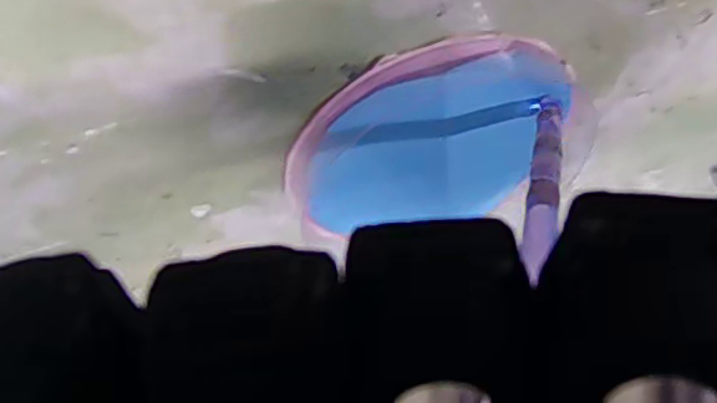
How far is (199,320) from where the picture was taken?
0.067 meters

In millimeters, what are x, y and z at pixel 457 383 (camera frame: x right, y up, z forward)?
(9, -16, 60)

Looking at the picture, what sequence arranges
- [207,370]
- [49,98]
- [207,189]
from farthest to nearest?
[207,189], [49,98], [207,370]

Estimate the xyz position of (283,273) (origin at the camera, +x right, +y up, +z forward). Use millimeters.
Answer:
(-7, -7, 70)

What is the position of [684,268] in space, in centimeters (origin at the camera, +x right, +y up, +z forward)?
(3.0, -0.6, 6.1)

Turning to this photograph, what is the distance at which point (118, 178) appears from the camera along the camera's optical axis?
6.50 inches

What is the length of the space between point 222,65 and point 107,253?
0.230ft

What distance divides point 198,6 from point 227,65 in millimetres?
17

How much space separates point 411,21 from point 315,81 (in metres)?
0.026

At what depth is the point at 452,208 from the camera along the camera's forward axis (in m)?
0.216

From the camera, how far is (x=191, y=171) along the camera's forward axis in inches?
6.74

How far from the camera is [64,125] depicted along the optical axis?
0.147m

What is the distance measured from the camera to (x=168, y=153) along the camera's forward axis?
16.4 centimetres

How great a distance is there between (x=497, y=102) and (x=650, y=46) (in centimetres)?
4.9

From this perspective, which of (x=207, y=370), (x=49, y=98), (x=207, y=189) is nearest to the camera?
(x=207, y=370)

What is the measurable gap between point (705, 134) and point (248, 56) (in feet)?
0.579

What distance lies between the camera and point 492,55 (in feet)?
0.544

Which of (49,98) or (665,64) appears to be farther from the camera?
(665,64)

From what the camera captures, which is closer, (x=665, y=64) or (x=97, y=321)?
(x=97, y=321)

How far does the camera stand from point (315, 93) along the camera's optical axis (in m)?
0.161

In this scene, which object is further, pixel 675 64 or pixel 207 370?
pixel 675 64

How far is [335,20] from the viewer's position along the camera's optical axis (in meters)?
0.144

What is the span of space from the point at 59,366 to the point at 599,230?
51 mm
